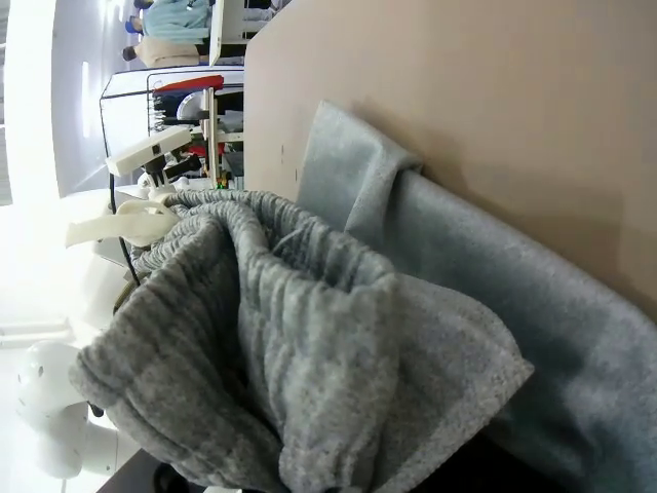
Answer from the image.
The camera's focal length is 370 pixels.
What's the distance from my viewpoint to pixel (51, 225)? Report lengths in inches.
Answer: 124 inches
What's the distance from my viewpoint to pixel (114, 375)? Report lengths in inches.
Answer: 3 inches
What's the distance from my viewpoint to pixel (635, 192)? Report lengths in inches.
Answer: 3 inches
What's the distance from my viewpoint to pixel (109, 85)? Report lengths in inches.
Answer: 144 inches
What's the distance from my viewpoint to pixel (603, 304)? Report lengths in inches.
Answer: 3 inches
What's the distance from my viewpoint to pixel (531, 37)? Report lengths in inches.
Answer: 3 inches
